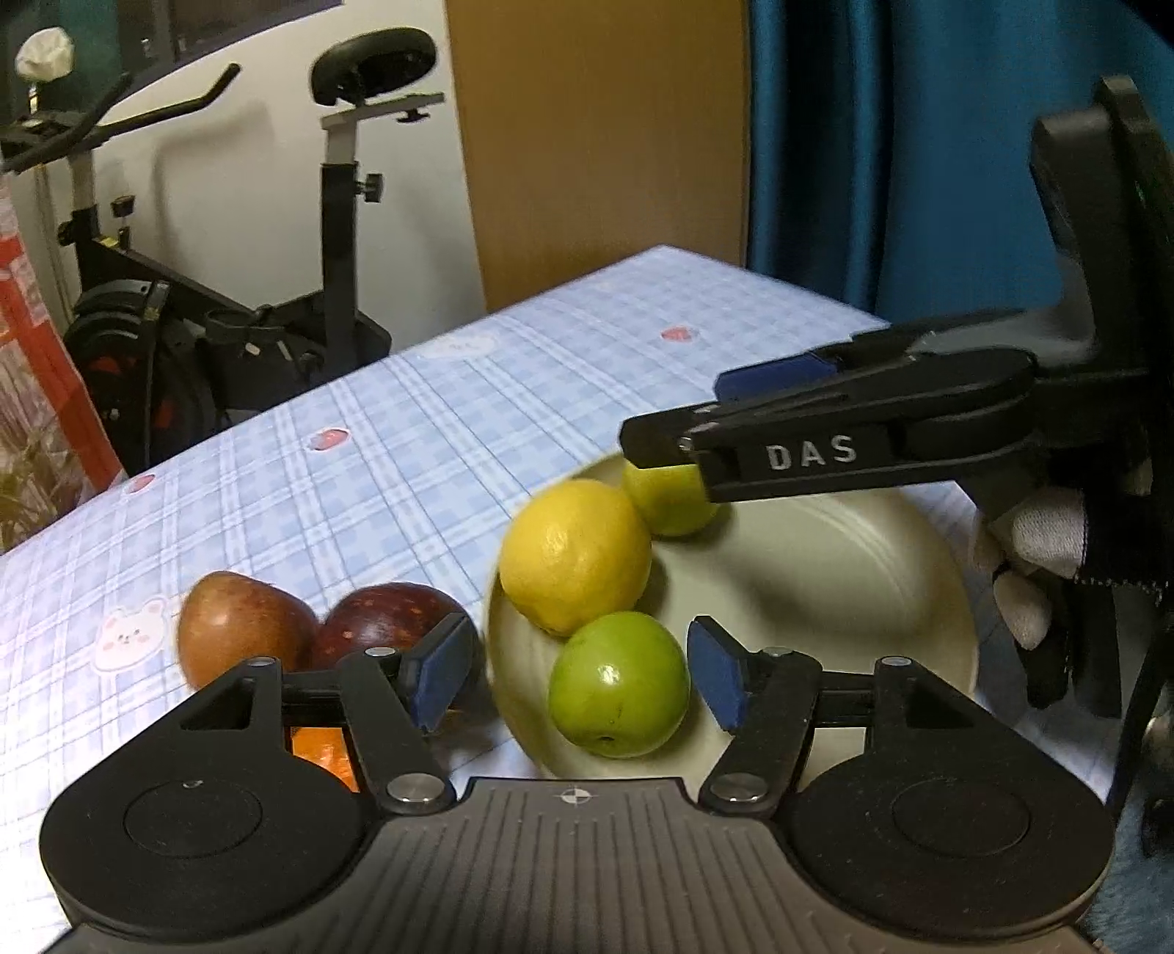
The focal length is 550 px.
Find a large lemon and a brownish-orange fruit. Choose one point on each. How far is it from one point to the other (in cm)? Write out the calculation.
Large lemon: at (577, 555), depth ~ 18.4 cm
Brownish-orange fruit: at (234, 617), depth ~ 16.7 cm
Offset in the image plane ~ 12.6 cm
Depth offset = 18.4 - 16.7 = 1.7 cm
Total distance = sqrt(offset in the image plane**2 + depth offset**2) = sqrt(12.6**2 + 1.7**2) = 12.7 cm
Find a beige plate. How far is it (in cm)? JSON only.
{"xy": [850, 581], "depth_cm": 21.9}
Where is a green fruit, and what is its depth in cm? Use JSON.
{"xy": [617, 697], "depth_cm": 15.4}
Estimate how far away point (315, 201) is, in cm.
97.2
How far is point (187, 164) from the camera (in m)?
0.828
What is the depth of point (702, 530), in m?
0.250
